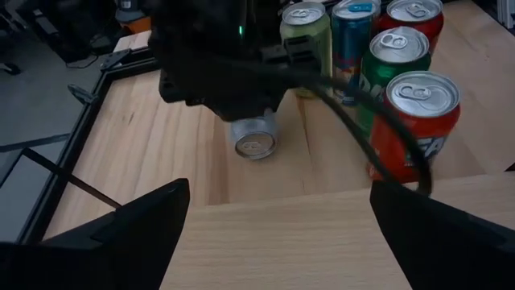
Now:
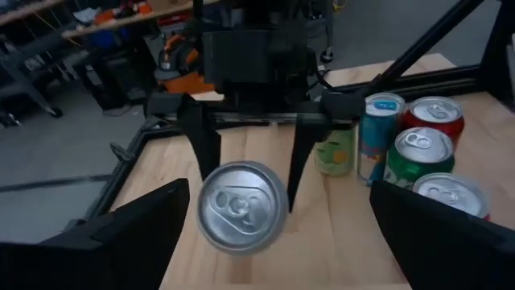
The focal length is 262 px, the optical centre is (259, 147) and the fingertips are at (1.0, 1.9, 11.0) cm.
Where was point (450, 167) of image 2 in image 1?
[426, 65]
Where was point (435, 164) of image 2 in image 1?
[410, 63]
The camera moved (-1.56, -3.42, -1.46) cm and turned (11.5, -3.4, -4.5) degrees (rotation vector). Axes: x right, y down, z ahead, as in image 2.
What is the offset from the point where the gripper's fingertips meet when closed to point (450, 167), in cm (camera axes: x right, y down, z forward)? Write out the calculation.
Same point in image 1: (426, 65)
Lens distortion: small
Corrected for the turn = (426, 65) rotated by (-11.5, 3.4, 4.5) degrees = (446, 132)
Disparity in y = 132 - 167 = -35 px
Pixels from centre = 132 - 147 = -15 px
Depth = (focal length * move down - pixels from centre * move ahead) / disparity = (262 * (-3.42) - (-15) * (-1.46)) / (-35) = (-896.04 - 21.9) / (-35) = -917.94 / (-35) = 26.2 cm
Right of the camera ≈ 19.4 cm
Down from the camera ≈ 2.1 cm
From the fingertips = (right, down, depth) - fingertips = (19.4, 2.1, 26.2) - (1.0, 1.9, 11.0) = (18.4, 0.2, 15.2) cm
Would the fingertips close on that exact spot? no
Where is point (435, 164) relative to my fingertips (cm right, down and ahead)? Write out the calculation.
Same point in image 1: (410, 63)
Lens distortion: small
Corrected for the turn = (410, 63) rotated by (-11.5, 3.4, 4.5) degrees = (429, 129)
Disparity in y = 129 - 164 = -35 px
Pixels from centre = 129 - 147 = -18 px
Depth = (focal length * move down - pixels from centre * move ahead) / disparity = (262 * (-3.42) - (-18) * (-1.46)) / (-35) = (-896.04 - 26.28) / (-35) = -922.32 / (-35) = 26.4 cm
Right of the camera ≈ 18.1 cm
Down from the camera ≈ 1.8 cm
From the fingertips = (right, down, depth) - fingertips = (18.1, 1.8, 26.4) - (1.0, 1.9, 11.0) = (17.1, -0.1, 15.4) cm
Would the fingertips close on that exact spot? no
